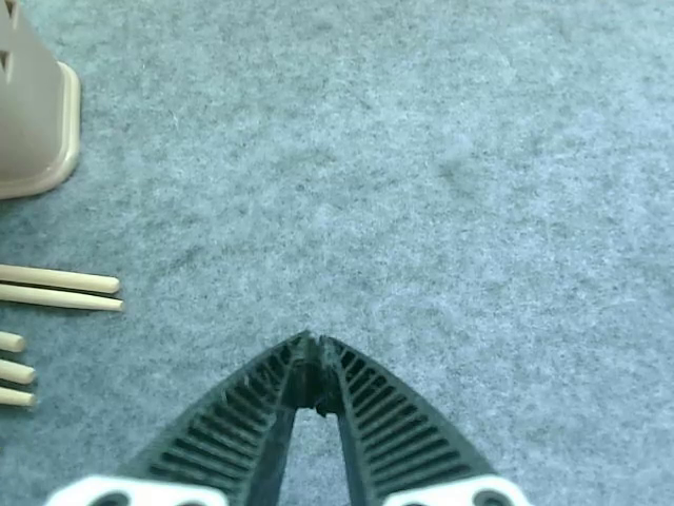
### For the log: distance between the spot at column 568, row 349 and the spot at column 396, row 280 in centimetres?
6.6

### Which lies at the greater depth: the spot at column 289, row 480 or the spot at column 593, row 136?
spot at column 593, row 136

### How far away does the spot at column 563, row 412 sit from the point where this was shot in centimetres?
16.2

### Depth of the spot at column 568, row 349 from the viewer in centimetres?
17.1

